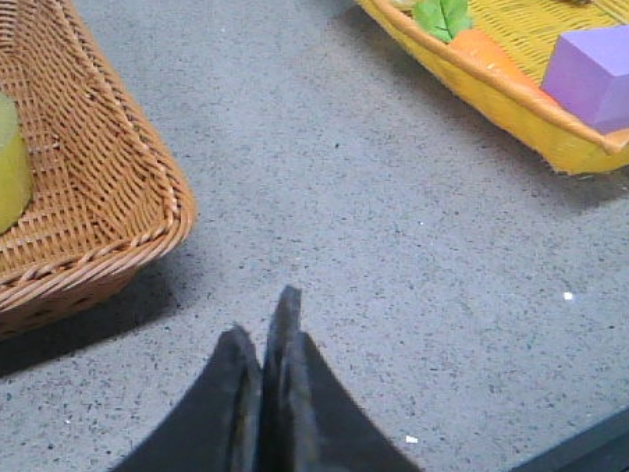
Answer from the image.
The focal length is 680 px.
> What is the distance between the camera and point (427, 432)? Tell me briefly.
The camera is 0.327 m from point (427, 432).
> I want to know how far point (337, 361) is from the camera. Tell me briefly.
About 0.351 m from the camera.
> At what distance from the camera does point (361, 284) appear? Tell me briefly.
Somewhere near 0.391 m.
